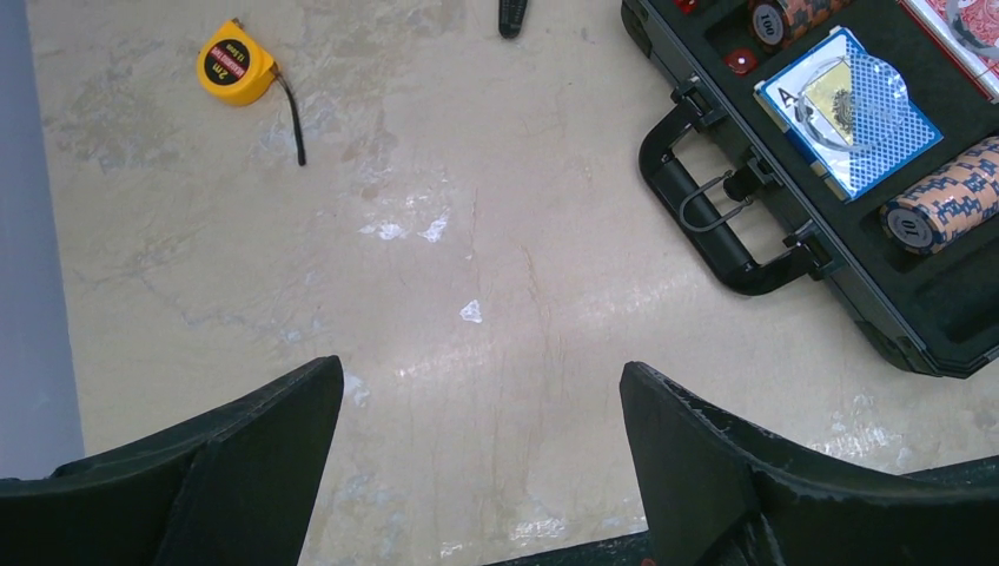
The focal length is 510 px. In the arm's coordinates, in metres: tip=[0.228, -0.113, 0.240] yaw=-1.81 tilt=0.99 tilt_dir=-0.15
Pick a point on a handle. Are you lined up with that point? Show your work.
Handle: at (751, 277)
Where the gripper would land if lowered vertically: (534, 364)
Gap right in the image ≈ 0.148 m
Gap up in the image ≈ 0.059 m
Image right, in the arm's axes = (cos(yaw), sin(yaw)) = (cos(-1.81), sin(-1.81)) = (-0.237, -0.972)
Image up, in the arm's axes = (-sin(yaw), cos(yaw)) = (0.972, -0.237)
Move = gap right * image right + gap up * image up = 0.148 * (-0.237, -0.972) + 0.059 * (0.972, -0.237) = (0.022, -0.158) m
New position = tip + move = (0.228, -0.113) + (0.022, -0.158) = (0.250, -0.271) m
Distance to move = sqrt(0.022^2 + (-0.158)^2) = 0.160 m
Lined up (within 0.02 m)? 0.160 >= 0.02, so no
